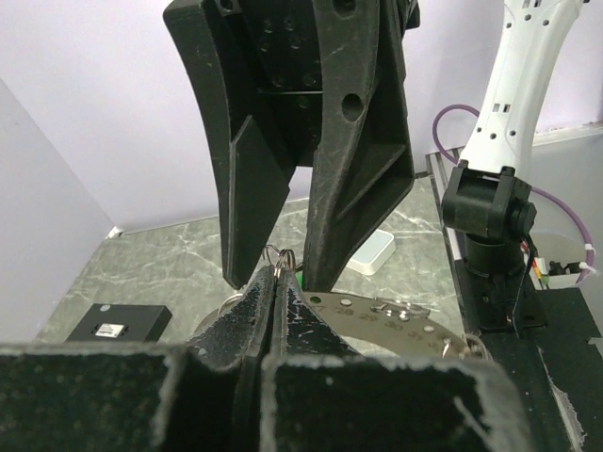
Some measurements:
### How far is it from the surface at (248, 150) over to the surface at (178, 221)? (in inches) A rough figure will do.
Around 31 in.

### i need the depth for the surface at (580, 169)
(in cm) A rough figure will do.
61 cm, roughly.

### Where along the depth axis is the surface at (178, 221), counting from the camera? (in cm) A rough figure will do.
I'd say 92 cm.

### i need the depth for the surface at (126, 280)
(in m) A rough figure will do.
It's about 0.76 m away.

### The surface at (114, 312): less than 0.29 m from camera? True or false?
False

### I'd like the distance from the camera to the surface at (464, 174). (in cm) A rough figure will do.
Depth: 44 cm.

